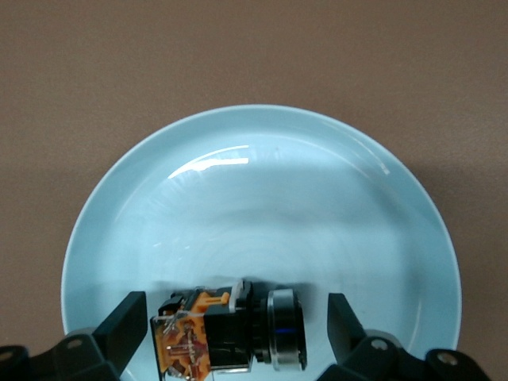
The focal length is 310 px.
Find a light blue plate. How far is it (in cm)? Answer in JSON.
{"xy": [279, 194], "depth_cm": 15.3}
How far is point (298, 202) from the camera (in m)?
0.15
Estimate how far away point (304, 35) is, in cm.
15.2
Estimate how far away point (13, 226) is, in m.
0.17
